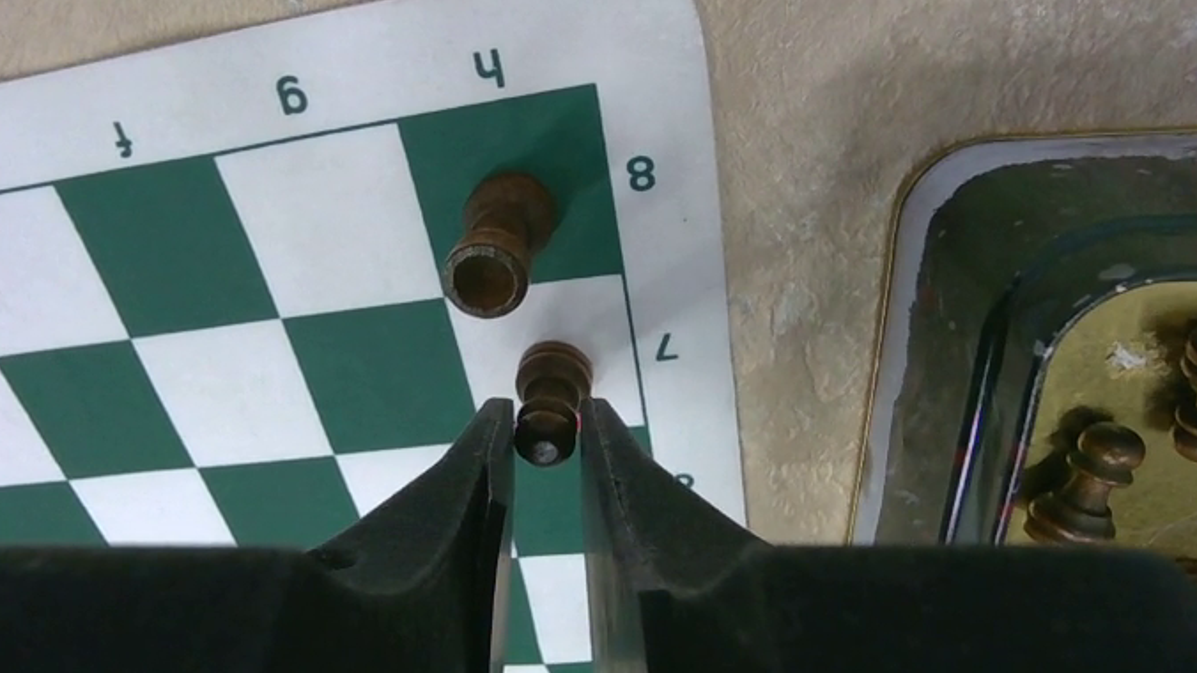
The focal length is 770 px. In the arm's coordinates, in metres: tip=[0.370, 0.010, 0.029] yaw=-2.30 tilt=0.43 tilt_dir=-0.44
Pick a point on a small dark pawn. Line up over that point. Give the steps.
Small dark pawn: at (553, 383)
Spot straight below the gripper: (546, 413)
Error right in the picture ≈ 0.000 m
Error up in the picture ≈ 0.004 m
Picture right, in the arm's axes = (cos(yaw), sin(yaw)) = (cos(-2.30), sin(-2.30)) = (-0.666, -0.746)
Picture up, in the arm's axes = (-sin(yaw), cos(yaw)) = (0.746, -0.666)
Move = error right × picture right + error up × picture up = 0.000 × (-0.666, -0.746) + 0.004 × (0.746, -0.666) = (0.003, -0.003) m
New position = tip + move = (0.370, 0.010) + (0.003, -0.003) = (0.373, 0.007) m
Distance to move = √(0.003² + (-0.003)²) = 0.004 m
Lined up already (within 0.02 m)? 0.004 < 0.02, so yes
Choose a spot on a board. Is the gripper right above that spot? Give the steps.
Board: at (135, 348)
Spot straight below the gripper: (546, 413)
Error right in the picture ≈ -0.096 m
Error up in the picture ≈ 0.000 m
Picture right, in the arm's axes = (cos(yaw), sin(yaw)) = (cos(-2.30), sin(-2.30)) = (-0.666, -0.746)
Picture up, in the arm's axes = (-sin(yaw), cos(yaw)) = (0.746, -0.666)
Move = error right × picture right + error up × picture up = -0.096 × (-0.666, -0.746) + 0.000 × (0.746, -0.666) = (0.064, 0.072) m
New position = tip + move = (0.370, 0.010) + (0.064, 0.072) = (0.434, 0.082) m
Distance to move = √(0.064² + 0.072²) = 0.096 m
Lined up (within 0.02 m)? 0.096 ≥ 0.02, so no
